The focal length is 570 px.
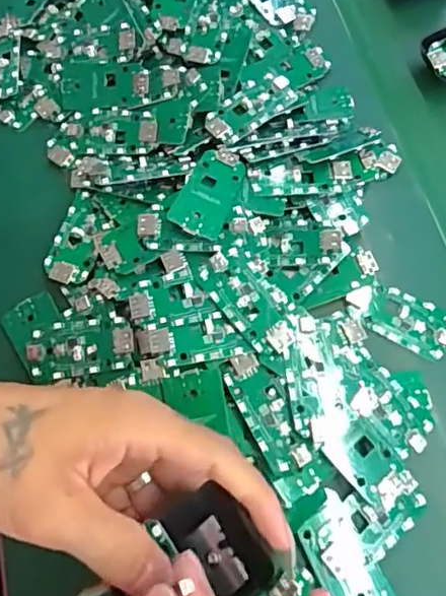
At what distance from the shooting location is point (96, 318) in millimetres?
337

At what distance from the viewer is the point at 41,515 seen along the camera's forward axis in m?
0.23

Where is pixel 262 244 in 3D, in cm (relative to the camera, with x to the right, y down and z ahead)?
(2.4, -3.4, 34.5)

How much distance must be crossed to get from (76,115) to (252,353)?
7.81 inches

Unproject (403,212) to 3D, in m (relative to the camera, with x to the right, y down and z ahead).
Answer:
(0.119, -0.057, 0.374)

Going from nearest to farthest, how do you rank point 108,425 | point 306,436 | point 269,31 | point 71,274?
point 108,425, point 306,436, point 71,274, point 269,31

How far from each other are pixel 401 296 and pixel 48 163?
0.24 metres

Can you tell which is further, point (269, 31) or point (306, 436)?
point (269, 31)

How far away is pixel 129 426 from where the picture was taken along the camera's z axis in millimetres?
242

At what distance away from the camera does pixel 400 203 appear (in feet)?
1.22

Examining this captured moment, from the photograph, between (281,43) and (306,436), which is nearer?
(306,436)

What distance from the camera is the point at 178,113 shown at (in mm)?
362

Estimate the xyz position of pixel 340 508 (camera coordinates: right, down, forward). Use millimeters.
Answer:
(62, 107, 329)

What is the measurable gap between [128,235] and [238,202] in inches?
2.76

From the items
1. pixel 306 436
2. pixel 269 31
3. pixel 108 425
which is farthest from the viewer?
pixel 269 31

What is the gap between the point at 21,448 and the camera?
0.763ft

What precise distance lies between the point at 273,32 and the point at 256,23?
0.044ft

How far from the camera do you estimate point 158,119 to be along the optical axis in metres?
0.36

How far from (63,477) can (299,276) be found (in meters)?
0.18

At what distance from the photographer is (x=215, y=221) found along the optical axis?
0.34 metres

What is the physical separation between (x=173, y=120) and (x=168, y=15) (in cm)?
8.3

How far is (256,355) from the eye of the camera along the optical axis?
32.8 cm

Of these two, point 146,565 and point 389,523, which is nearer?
point 146,565
